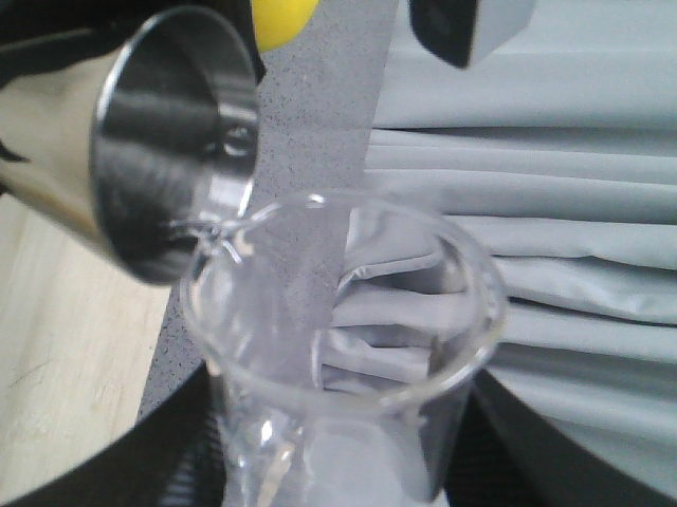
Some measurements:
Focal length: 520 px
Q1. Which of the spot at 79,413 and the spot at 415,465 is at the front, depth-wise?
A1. The spot at 79,413 and the spot at 415,465 differ in depth, and the closer of them is the spot at 415,465.

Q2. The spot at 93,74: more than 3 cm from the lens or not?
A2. yes

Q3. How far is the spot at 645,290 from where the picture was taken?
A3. The spot at 645,290 appears at a camera distance of 49 cm.

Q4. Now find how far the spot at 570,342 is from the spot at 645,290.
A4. The straight-line distance between the spot at 645,290 and the spot at 570,342 is 9 cm.

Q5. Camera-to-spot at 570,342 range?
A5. Relative to the camera, the spot at 570,342 sits at a depth of 49 cm.

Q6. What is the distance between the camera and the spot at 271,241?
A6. The distance between the lens and the spot at 271,241 is 12 cm.

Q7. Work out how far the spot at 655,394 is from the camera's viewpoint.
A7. The estimated depth of the spot at 655,394 from the camera is 48 cm.

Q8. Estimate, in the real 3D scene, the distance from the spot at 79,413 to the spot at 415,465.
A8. Taking depth into account, the spot at 79,413 and the spot at 415,465 are 19 cm apart.

